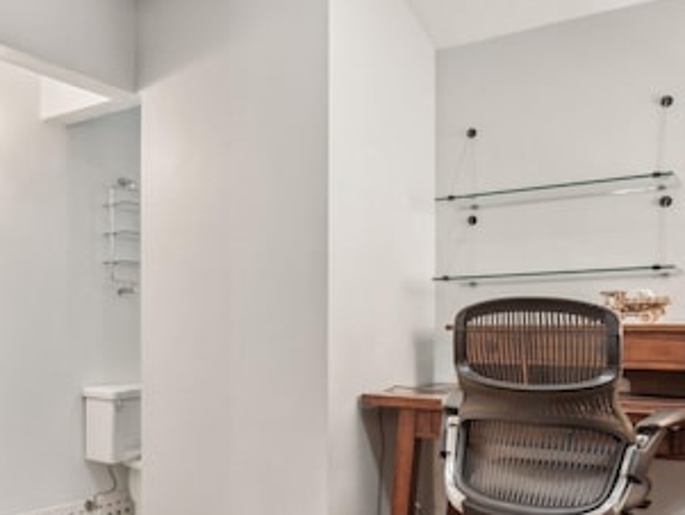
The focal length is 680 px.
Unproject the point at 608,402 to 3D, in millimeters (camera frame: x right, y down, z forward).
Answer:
(741, 406, 1849)

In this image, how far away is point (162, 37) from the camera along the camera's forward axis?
3.09m

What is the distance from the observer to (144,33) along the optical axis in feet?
10.4

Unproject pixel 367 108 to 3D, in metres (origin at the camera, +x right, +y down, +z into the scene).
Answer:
(0.10, -0.59, 2.83)

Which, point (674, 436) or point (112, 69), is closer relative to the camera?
point (674, 436)

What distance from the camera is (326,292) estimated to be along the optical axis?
249 centimetres

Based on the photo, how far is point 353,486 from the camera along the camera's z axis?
2562mm

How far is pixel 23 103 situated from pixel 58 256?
819 millimetres

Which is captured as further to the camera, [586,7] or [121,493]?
[121,493]

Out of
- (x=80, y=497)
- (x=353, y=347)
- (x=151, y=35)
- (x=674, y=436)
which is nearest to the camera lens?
(x=674, y=436)

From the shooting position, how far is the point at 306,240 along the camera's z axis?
8.38 feet

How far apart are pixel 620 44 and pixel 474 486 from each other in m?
2.00

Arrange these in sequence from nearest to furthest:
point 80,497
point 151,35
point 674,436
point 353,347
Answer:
point 674,436 < point 353,347 < point 151,35 < point 80,497

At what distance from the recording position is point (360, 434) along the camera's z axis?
2.64 m

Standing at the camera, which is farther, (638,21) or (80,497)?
(80,497)

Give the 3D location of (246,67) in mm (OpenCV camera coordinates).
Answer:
(-382, -742, 2794)

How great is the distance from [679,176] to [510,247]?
73 centimetres

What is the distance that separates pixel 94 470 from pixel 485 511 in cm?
269

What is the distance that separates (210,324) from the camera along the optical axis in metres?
2.77

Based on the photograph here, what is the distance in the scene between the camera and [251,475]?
102 inches

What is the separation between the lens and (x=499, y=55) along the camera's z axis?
3255 millimetres

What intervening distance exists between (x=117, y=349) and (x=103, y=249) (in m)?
0.60

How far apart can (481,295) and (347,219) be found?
89cm
